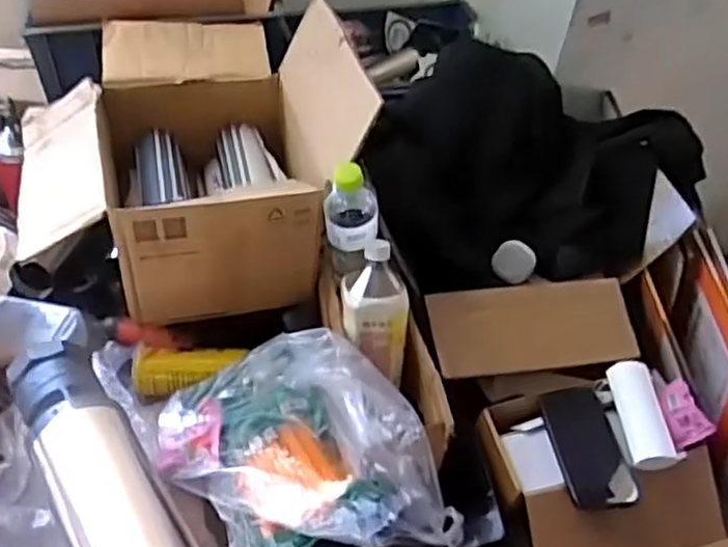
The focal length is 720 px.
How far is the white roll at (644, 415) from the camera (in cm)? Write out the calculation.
Edge pixels: (620, 361), (661, 469)
Actual size ≈ 14.3 cm
Size in the image = √((661 - 620)² + (469 - 361)²) = 116 px
Depth = focal length × actual size / size in the image = 720 × 14.3 / 116 = 88.8 cm
